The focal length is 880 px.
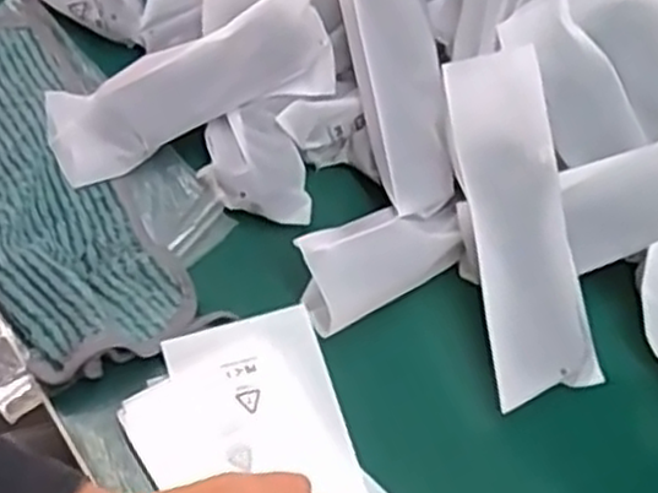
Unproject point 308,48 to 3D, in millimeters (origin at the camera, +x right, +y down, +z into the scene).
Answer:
(-12, -98, 444)

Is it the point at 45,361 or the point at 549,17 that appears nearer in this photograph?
the point at 45,361

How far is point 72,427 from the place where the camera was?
0.378 meters

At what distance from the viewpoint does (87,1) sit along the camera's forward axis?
47.3 cm

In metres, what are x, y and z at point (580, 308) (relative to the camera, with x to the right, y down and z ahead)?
(0.114, 0.029, 0.427)

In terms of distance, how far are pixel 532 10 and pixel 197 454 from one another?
25.7 cm

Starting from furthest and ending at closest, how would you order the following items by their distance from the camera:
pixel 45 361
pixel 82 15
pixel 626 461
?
pixel 82 15 → pixel 626 461 → pixel 45 361

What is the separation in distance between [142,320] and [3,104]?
14.7 cm

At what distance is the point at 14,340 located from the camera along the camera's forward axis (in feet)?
1.300

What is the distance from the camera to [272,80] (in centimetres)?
44.6

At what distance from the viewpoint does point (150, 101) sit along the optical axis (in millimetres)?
435

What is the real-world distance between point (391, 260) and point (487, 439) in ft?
0.302

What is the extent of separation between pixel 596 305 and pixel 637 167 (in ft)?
0.227

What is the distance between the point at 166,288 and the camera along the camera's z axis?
413mm

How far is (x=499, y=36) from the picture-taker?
432 mm

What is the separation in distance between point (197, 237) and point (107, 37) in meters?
0.132

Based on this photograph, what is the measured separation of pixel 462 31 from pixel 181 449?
0.786ft

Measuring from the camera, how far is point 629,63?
1.488 ft

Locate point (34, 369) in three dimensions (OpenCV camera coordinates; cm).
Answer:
(-13.2, 5.5, 38.2)

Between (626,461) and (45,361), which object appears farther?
(626,461)

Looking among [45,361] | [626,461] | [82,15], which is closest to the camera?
[45,361]

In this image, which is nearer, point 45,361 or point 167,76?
point 45,361

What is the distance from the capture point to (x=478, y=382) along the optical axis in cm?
41.8
